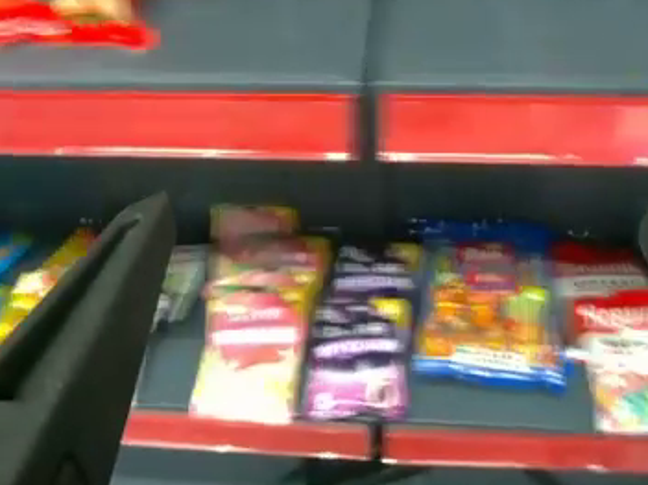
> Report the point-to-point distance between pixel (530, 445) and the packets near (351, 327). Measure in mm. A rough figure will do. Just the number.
237
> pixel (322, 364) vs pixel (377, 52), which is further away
pixel (322, 364)
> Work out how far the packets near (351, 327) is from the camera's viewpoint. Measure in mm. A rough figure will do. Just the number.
717
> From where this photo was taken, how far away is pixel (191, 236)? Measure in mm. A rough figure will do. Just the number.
903
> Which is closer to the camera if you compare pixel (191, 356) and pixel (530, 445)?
pixel (530, 445)
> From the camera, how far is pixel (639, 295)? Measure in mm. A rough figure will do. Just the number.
681
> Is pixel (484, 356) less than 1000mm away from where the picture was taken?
yes
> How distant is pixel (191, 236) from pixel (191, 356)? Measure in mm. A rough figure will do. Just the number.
222
